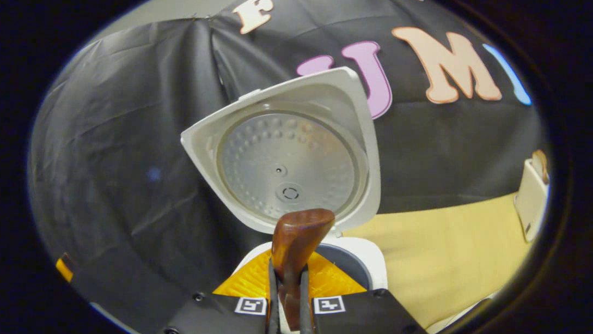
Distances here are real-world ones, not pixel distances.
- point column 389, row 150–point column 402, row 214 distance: 9.1 inches
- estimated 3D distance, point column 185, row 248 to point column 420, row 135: 39.5 inches
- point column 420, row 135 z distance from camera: 17.5 inches
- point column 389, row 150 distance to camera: 19.9 inches
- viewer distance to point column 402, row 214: 17.9 inches
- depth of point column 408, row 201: 21.4 inches
